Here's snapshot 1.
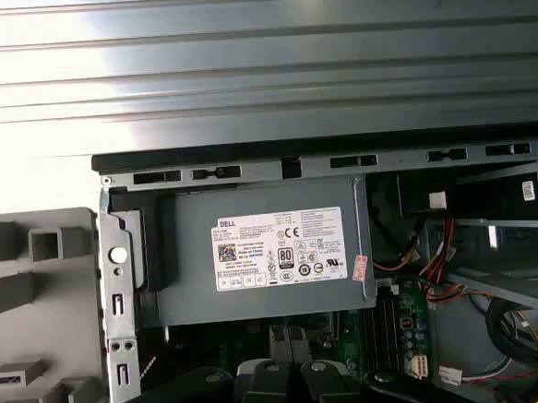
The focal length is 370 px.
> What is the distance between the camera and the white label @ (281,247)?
Around 21.5 cm.
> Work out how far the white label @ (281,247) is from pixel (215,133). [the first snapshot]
Around 19.9 cm.
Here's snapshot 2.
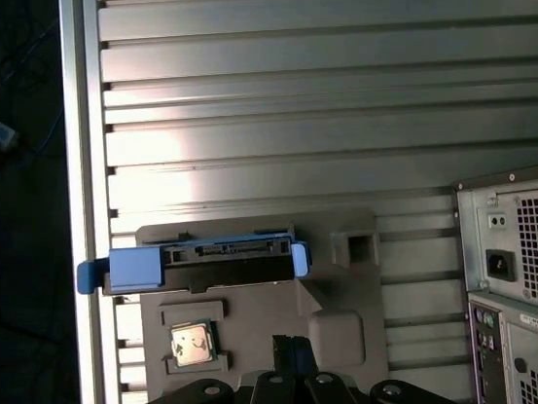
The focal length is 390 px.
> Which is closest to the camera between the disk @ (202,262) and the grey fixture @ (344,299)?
The disk.
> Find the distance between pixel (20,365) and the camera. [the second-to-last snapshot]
Around 34.4 cm.
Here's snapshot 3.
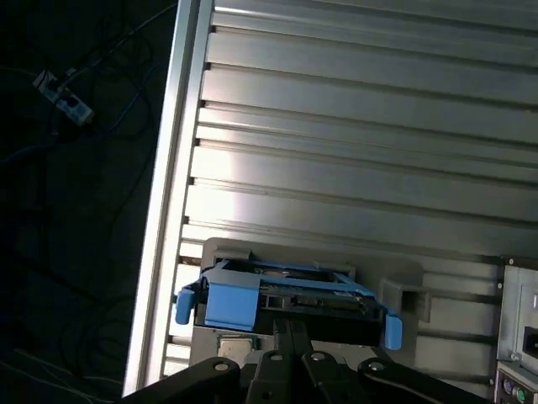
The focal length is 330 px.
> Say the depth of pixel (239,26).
Around 34.1 cm.
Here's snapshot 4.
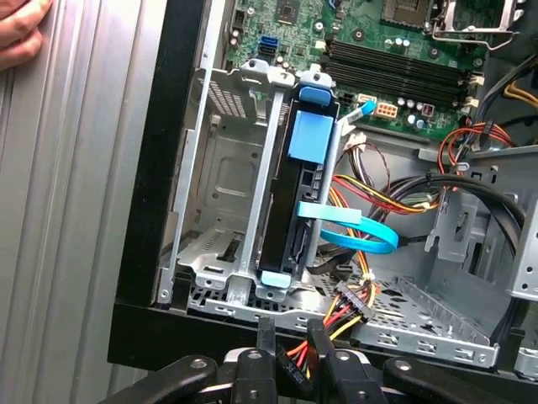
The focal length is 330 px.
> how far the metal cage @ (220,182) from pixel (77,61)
Around 19.1 cm.
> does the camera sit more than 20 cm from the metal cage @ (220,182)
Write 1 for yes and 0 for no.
1
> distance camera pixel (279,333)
Around 17.7 cm.
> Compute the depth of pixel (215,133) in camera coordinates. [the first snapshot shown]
Around 37.6 cm.
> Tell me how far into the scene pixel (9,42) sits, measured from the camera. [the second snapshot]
Around 118.2 cm.
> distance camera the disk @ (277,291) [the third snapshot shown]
Around 18.5 cm.
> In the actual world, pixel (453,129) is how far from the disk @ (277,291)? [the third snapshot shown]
Around 26.9 cm.
